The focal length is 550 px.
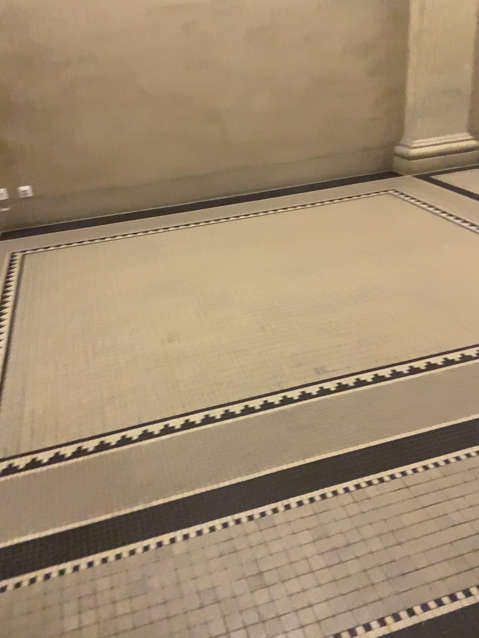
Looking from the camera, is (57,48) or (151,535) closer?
(151,535)

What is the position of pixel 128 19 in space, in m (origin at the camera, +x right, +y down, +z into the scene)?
(-0.83, -2.22, 4.06)

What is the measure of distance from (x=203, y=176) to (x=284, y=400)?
9.92 ft

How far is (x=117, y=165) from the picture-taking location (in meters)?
4.50

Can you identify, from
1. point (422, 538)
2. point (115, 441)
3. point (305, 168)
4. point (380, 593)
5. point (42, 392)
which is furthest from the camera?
point (305, 168)

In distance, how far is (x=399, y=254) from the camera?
3386 mm

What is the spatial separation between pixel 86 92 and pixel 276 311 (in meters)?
2.56

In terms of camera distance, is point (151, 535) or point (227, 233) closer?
point (151, 535)

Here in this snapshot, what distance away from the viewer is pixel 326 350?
2464mm

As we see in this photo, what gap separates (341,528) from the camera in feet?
5.32

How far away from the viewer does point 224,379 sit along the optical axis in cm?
233

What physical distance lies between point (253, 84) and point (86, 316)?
2640mm

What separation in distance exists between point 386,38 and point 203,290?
3.13 m

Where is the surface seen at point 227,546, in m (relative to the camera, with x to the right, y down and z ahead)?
(-0.04, 0.65, 1.59)

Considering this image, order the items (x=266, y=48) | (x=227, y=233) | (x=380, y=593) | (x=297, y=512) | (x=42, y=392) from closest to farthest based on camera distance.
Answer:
1. (x=380, y=593)
2. (x=297, y=512)
3. (x=42, y=392)
4. (x=227, y=233)
5. (x=266, y=48)

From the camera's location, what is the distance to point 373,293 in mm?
2934

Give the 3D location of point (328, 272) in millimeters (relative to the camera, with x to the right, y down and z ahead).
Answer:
(523, -272, 3229)

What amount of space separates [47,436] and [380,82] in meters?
4.26

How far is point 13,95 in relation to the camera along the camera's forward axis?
406 cm

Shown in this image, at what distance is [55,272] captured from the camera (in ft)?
11.7

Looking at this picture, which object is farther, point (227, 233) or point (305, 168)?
point (305, 168)

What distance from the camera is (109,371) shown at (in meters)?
2.46

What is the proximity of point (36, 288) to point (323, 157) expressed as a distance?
9.38 ft
